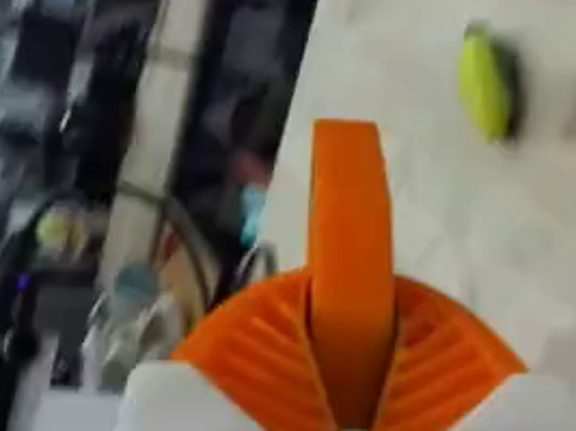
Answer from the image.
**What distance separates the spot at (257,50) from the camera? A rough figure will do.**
around 293 centimeters

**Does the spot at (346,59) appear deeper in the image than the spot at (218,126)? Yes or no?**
no

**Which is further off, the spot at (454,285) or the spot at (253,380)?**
the spot at (454,285)

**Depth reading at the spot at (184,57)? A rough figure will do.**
around 220 centimeters

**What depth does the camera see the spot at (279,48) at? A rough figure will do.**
around 296 centimeters

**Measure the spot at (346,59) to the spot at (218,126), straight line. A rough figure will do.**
around 156 centimeters

